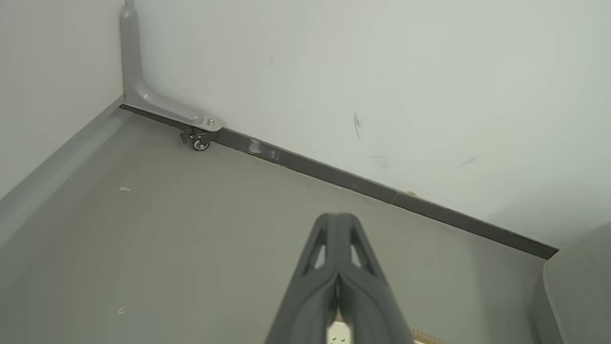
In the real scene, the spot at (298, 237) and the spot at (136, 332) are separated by thirty-three centimetres, point to point.
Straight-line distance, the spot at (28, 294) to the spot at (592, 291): ninety-one centimetres.
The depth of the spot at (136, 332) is fifty-two centimetres.
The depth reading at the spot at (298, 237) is seventy-three centimetres.
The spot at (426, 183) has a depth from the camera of eighty-three centimetres.
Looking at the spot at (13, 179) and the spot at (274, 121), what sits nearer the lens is the spot at (13, 179).
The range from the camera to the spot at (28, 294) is fifty-two centimetres.
